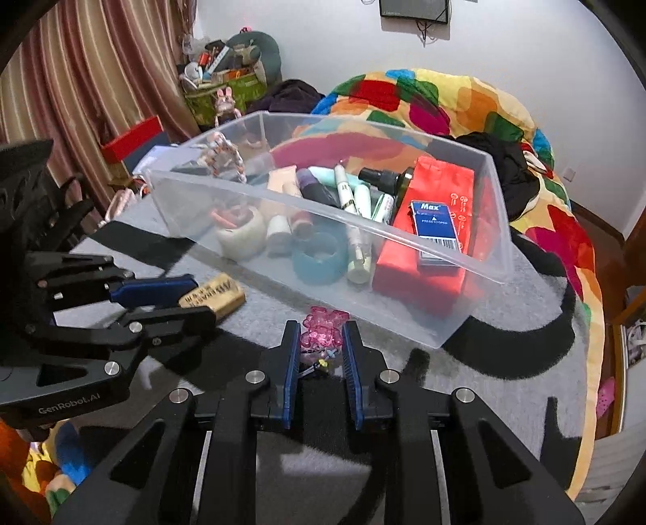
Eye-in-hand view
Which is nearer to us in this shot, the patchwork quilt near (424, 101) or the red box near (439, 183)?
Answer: The red box is in front.
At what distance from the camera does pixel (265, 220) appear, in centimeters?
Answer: Looks like 12.5 cm.
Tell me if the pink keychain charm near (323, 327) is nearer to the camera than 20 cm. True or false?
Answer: true
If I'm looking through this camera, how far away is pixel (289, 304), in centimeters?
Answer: I'd say 15.7 cm.
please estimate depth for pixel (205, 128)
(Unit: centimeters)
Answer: Approximately 156.7 cm.
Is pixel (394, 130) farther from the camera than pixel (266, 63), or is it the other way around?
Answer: The farther one is pixel (266, 63).
